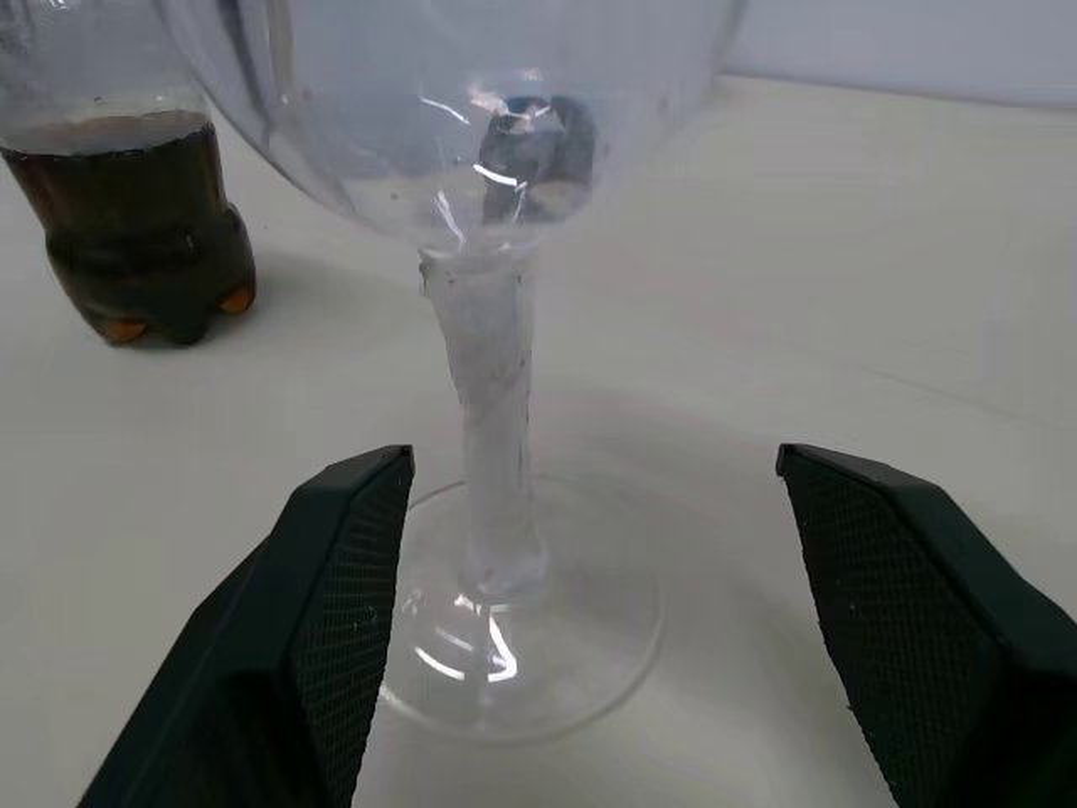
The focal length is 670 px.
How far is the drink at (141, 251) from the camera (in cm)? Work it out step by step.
True size ≈ 6.9 cm
Edge pixels: (100, 119), (170, 341)
Apparent size = √((170 - 100)² + (341 - 119)²) = 233 px
Distance from the camera = focal length × true size / apparent size = 670 × 6.9 / 233 = 19.8 cm
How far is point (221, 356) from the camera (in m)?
0.224
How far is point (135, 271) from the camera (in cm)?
20.4
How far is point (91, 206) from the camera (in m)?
0.192
